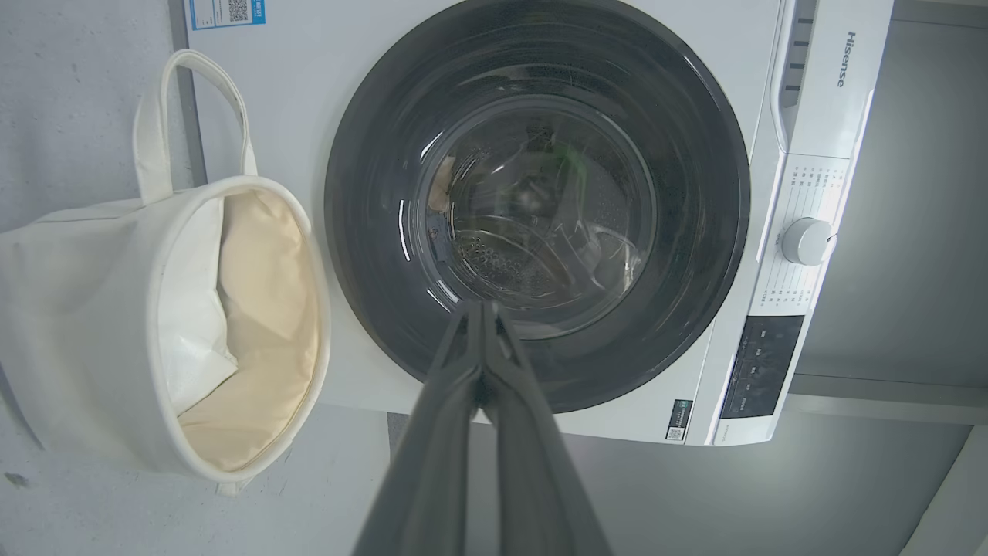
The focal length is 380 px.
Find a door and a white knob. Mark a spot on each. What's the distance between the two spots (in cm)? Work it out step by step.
Door: at (694, 194), depth ≈ 39.1 cm
White knob: at (806, 242), depth ≈ 40.3 cm
Offset in the image plane ≈ 14.2 cm
Depth offset = 40.3 − 39.1 = 1.2 cm
Straight-line distance = √(offset in the image plane² + depth offset²) = √(14.2² + 1.2²) = 14.3 cm
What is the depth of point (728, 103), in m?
0.355
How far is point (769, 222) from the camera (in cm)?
41.4
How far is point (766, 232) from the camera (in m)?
0.418
